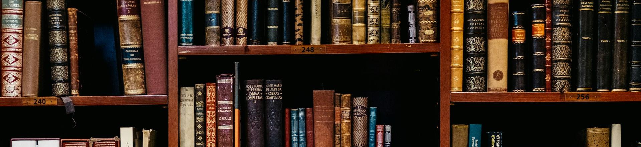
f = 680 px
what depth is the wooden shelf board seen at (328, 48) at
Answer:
1.79 meters
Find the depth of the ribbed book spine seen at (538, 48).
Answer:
1.78 meters
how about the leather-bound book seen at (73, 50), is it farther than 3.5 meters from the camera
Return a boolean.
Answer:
False
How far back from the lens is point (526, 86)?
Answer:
1.82 meters
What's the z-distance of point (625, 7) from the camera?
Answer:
1.77 meters
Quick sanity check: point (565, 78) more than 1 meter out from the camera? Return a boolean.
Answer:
True
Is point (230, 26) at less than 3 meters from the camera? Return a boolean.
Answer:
True
